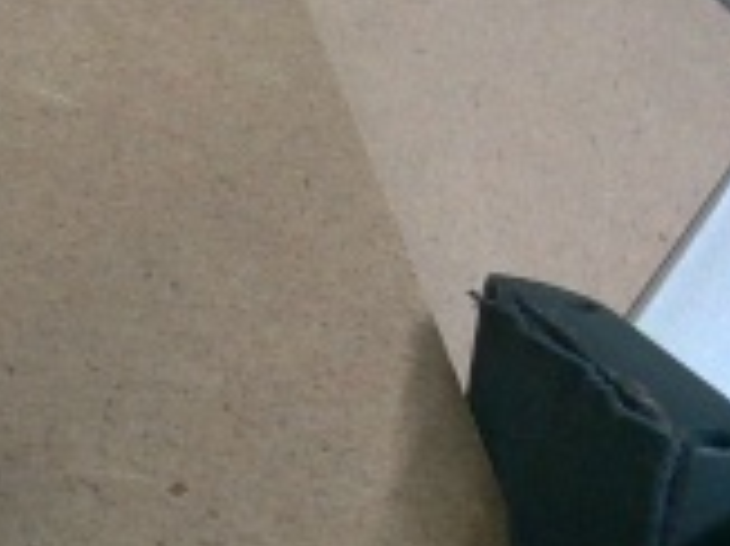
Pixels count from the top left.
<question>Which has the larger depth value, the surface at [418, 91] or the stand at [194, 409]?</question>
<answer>the surface at [418, 91]</answer>
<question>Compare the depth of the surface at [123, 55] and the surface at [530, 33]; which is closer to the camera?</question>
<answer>the surface at [123, 55]</answer>
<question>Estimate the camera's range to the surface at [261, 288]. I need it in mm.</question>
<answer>93 mm</answer>
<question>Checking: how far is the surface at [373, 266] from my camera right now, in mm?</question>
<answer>100 mm</answer>
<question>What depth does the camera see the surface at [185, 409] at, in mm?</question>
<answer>79 mm</answer>
